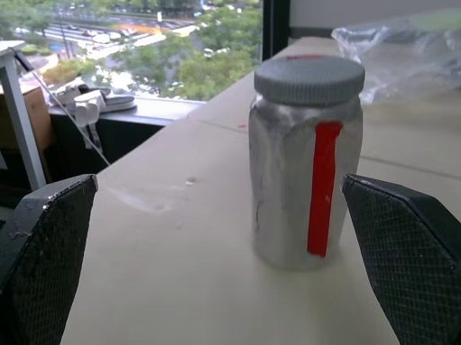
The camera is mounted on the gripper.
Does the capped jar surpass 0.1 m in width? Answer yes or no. No
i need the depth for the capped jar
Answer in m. 0.155
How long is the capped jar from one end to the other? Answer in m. 0.106
